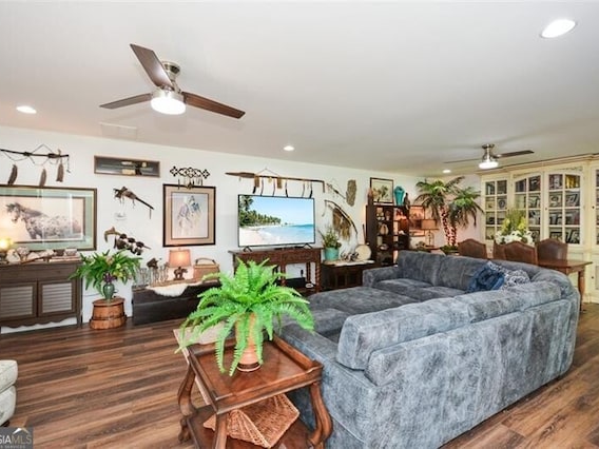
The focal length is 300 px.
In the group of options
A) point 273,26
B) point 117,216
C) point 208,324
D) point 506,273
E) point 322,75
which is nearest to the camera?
point 208,324

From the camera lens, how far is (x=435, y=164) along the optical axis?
230 inches

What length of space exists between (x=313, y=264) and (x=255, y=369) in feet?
13.9

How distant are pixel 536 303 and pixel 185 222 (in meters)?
4.34

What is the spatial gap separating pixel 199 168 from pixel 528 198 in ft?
20.0

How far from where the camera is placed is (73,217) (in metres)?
4.02

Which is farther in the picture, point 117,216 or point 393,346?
point 117,216

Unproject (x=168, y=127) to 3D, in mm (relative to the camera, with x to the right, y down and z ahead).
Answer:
(-1564, -1164, 3602)

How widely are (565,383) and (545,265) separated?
228cm

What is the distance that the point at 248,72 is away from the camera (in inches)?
88.3

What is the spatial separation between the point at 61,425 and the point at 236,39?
277cm

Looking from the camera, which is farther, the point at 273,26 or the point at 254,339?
the point at 273,26

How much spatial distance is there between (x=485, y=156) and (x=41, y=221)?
19.9 ft

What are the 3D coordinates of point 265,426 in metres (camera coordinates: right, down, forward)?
(-0.18, 1.09, 1.62)

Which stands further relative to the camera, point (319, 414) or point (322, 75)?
point (322, 75)

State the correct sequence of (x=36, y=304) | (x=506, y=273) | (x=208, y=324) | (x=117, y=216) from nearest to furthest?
(x=208, y=324) → (x=506, y=273) → (x=36, y=304) → (x=117, y=216)

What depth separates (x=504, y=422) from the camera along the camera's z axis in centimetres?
202

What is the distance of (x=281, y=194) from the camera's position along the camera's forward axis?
18.0 ft

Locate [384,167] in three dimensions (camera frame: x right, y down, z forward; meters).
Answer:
(1.76, -1.18, 6.14)

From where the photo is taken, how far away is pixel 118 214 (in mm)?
4251

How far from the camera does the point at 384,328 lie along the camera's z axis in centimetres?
154

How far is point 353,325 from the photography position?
5.07ft

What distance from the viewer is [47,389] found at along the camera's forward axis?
97.1 inches
